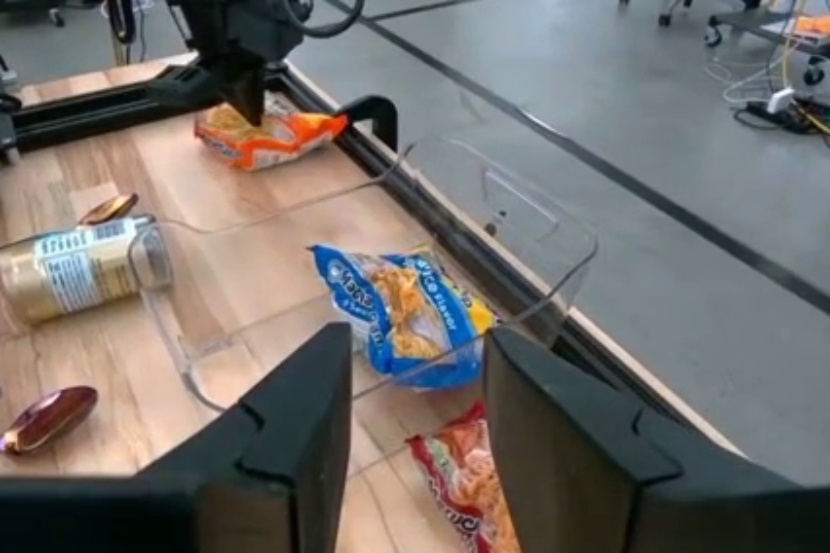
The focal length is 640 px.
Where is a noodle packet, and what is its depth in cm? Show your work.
Location: (419, 320)
Edges: (337, 250), (474, 377)
Apparent size = sqrt((474 - 337)^2 + (377 - 250)^2) = 187 px
Physical size: about 12.5 cm
Distance = focal length * physical size / apparent size = 640 * 12.5 / 187 = 42.8 cm
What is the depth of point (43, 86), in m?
0.79
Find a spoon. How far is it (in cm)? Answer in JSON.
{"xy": [59, 409], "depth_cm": 38.7}
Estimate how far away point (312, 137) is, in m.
0.64
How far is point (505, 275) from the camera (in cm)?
49.5
